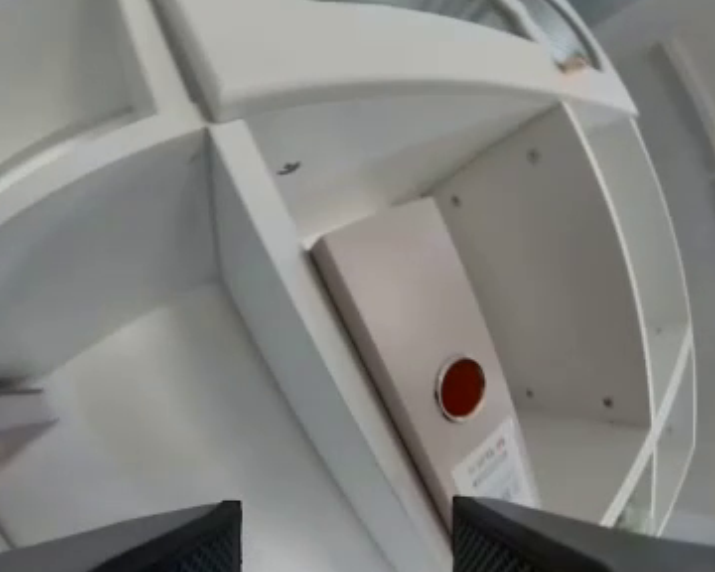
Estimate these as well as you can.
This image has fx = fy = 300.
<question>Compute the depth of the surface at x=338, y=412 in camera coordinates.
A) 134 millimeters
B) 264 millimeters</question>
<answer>A)</answer>
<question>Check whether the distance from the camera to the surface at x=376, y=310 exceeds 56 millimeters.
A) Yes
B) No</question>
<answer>A)</answer>
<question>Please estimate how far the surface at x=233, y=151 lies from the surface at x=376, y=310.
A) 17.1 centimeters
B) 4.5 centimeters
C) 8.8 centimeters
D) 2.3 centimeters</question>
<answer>C)</answer>
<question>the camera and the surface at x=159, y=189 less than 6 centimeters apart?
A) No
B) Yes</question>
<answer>A)</answer>
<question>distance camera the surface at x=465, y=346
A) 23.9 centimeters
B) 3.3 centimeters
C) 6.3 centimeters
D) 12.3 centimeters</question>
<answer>D)</answer>
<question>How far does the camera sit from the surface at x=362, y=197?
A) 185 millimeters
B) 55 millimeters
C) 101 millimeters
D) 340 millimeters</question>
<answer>D)</answer>
